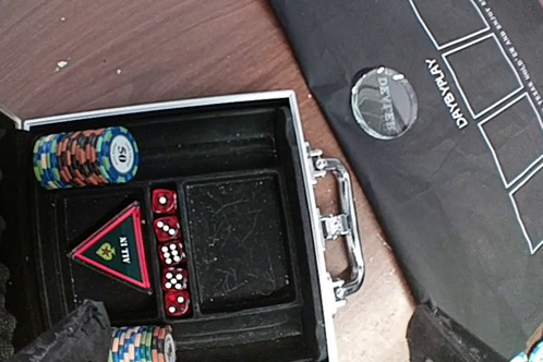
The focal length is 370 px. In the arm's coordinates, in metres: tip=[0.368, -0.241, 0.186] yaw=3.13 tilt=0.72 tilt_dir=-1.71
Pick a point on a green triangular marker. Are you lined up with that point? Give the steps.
Green triangular marker: at (112, 250)
Where the gripper would land if lowered straight down: (236, 277)
Offset right in the image ≈ -0.090 m
Offset up in the image ≈ 0.017 m
Image right, in the arm's axes = (cos(yaw), sin(yaw)) = (cos(3.13), sin(3.13)) = (-1.000, 0.012)
Image up, in the arm's axes = (-sin(yaw), cos(yaw)) = (-0.012, -1.000)
Move = offset right * image right + offset up * image up = -0.090 * (-1.000, 0.012) + 0.017 * (-0.012, -1.000) = (0.090, -0.018) m
Goal = tip + move = (0.368, -0.241) + (0.090, -0.018) = (0.458, -0.259) m
Distance to move = sqrt(0.090^2 + (-0.018)^2) = 0.092 m
Lined up (within 0.02 m)? 0.092 >= 0.02, so no
